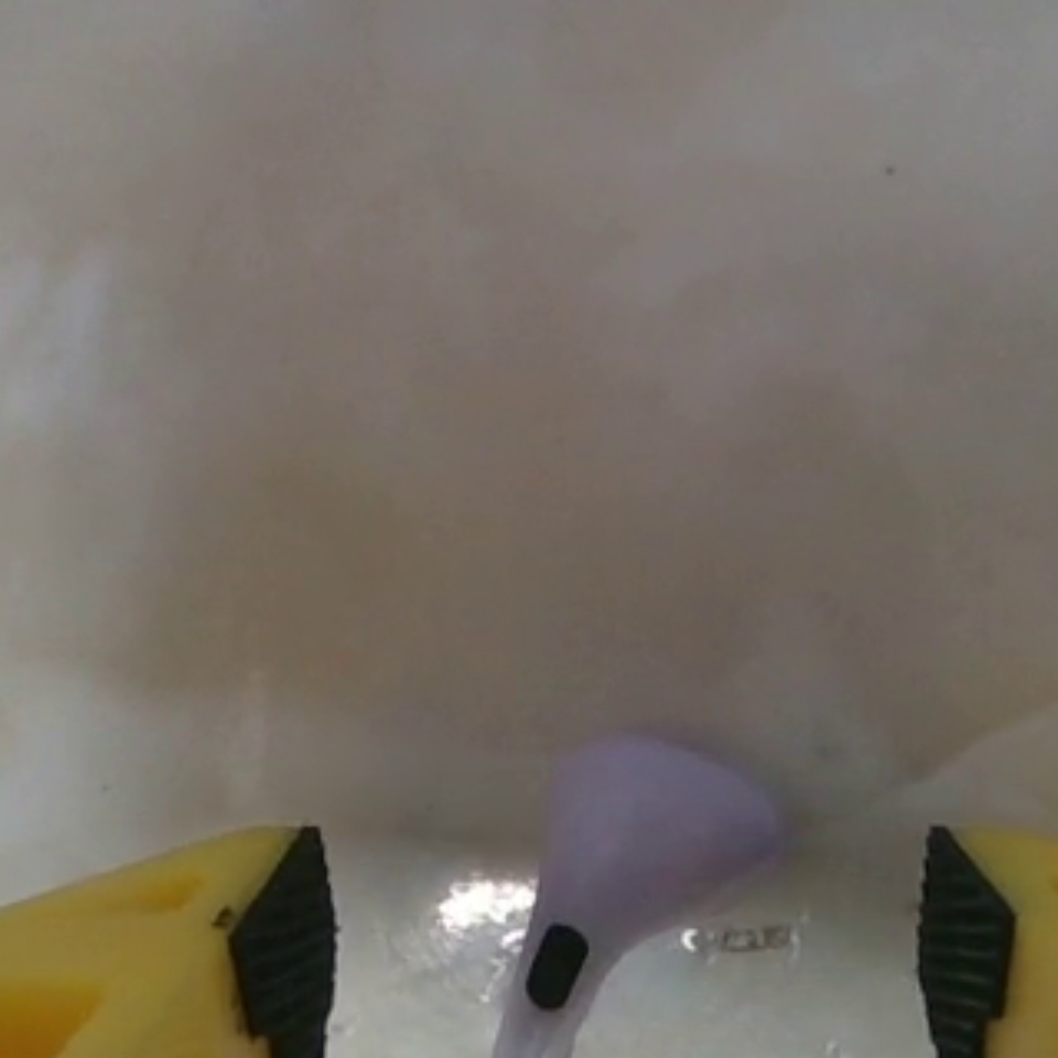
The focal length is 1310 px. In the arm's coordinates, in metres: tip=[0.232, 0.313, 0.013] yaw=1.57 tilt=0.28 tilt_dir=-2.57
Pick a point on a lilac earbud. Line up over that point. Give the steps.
Lilac earbud: at (639, 867)
Where the gripper would land: (634, 880)
Offset right in the picture ≈ 0.000 m
Offset up in the picture ≈ 0.000 m
Picture right, in the arm's axes = (cos(yaw), sin(yaw)) = (cos(1.57), sin(1.57)) = (0.001, 1.000)
Picture up, in the arm's axes = (-sin(yaw), cos(yaw)) = (-1.000, 0.001)
Move = offset right × picture right + offset up × picture up = 0.000 × (0.001, 1.000) + 0.000 × (-1.000, 0.001) = (0.000, 0.000) m
Target = tip + move = (0.232, 0.313) + (0.000, 0.000) = (0.232, 0.313) m
Length of the move = √(0.000² + 0.000²) = 0.000 m
Already lined up (within 0.02 m)? 0.000 < 0.02, so yes
